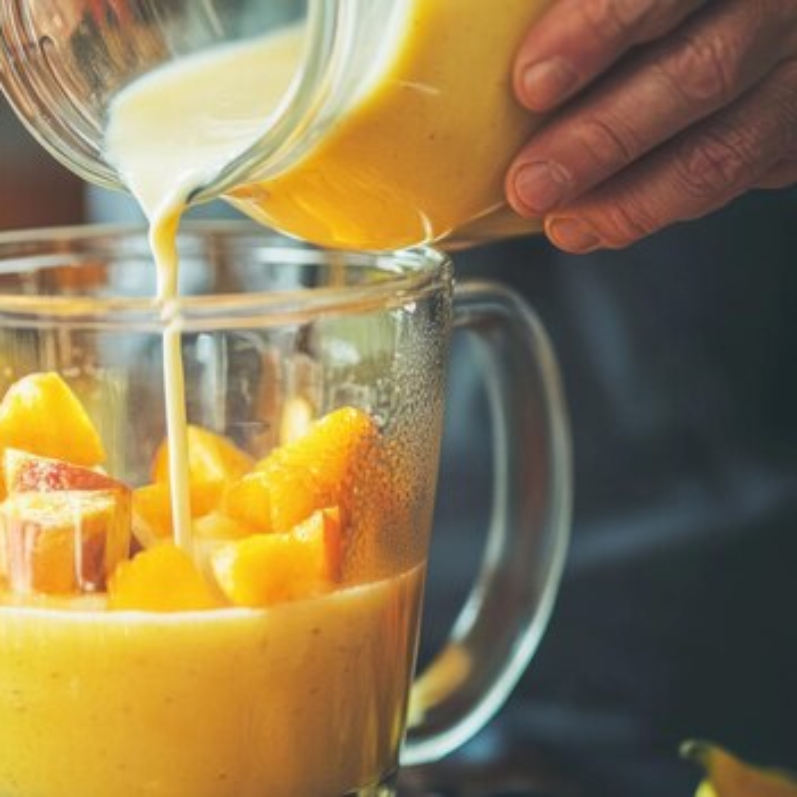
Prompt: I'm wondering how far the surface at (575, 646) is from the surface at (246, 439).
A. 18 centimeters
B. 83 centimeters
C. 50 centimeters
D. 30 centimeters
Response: D

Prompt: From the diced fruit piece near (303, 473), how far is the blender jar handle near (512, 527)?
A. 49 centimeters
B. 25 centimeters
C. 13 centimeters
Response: C

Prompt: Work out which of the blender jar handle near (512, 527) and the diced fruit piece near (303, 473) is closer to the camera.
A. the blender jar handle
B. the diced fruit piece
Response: B

